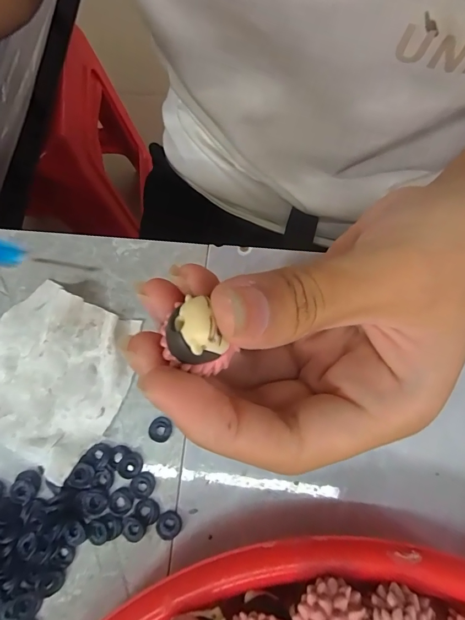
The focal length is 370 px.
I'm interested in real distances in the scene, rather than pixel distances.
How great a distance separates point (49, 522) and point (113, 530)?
0.023m

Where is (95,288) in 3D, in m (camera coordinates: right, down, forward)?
(-0.060, -0.009, 0.160)

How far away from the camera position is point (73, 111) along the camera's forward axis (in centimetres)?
54.2

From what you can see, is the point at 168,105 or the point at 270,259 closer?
the point at 270,259

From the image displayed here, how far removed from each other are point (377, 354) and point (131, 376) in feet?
0.314

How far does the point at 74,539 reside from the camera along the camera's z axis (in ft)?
0.441

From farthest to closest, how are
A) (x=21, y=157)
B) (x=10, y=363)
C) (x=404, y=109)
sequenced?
1. (x=21, y=157)
2. (x=404, y=109)
3. (x=10, y=363)

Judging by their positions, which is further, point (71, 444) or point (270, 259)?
point (270, 259)

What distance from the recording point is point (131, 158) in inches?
40.97

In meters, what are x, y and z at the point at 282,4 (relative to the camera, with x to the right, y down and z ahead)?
(0.022, -0.134, 0.162)

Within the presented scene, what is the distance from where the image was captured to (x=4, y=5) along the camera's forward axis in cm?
20.6

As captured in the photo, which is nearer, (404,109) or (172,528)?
(172,528)

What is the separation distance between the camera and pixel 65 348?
152 mm

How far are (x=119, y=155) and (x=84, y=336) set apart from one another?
0.998m

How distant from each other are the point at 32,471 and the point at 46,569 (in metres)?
0.034

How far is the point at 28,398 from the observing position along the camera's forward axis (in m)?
0.148

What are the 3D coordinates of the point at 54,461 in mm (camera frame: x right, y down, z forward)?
(-67, 57, 138)

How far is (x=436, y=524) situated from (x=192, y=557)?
90 mm

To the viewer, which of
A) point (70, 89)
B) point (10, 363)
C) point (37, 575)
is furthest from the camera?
point (70, 89)

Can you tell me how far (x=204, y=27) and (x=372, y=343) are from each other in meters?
0.179

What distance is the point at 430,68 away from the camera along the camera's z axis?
16.7 cm

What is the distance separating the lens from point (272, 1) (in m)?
0.162

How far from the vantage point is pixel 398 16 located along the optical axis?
153 millimetres
